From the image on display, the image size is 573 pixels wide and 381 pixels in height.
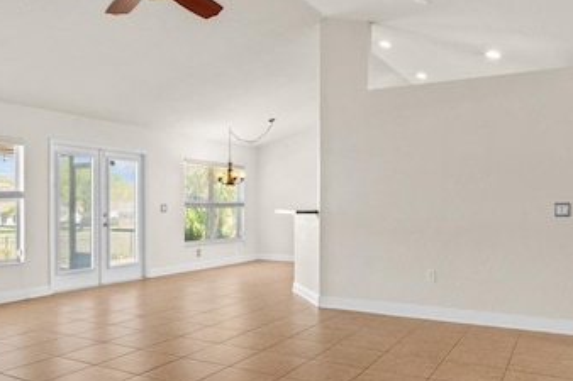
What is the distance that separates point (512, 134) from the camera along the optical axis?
4733mm

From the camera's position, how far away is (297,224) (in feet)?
22.3

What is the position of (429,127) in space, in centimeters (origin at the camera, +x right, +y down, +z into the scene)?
(154, -66, 514)

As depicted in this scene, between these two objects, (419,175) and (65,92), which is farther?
(65,92)

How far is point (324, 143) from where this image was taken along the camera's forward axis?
569 cm

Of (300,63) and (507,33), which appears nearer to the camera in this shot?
(507,33)

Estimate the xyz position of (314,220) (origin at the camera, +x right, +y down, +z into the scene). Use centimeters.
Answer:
(36, 40, 609)

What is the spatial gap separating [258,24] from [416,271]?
3196 mm

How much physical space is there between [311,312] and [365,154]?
1906 mm

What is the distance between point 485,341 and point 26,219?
5755 millimetres

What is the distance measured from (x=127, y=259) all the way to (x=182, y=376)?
16.3 feet

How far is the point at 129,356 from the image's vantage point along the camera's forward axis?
394 centimetres

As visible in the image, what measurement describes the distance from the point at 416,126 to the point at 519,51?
4.54 ft

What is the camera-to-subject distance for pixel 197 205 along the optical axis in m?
9.46

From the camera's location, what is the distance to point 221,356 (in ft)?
12.8

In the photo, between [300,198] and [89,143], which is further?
[300,198]

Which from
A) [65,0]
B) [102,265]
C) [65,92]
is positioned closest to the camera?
[65,0]

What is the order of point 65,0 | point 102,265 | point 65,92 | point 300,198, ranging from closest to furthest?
point 65,0 → point 65,92 → point 102,265 → point 300,198

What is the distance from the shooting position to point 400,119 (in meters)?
5.30

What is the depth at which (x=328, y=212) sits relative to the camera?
569cm

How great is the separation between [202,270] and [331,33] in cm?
536

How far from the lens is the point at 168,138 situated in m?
8.71

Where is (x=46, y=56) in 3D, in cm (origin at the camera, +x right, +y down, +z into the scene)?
(-253, -141, 526)
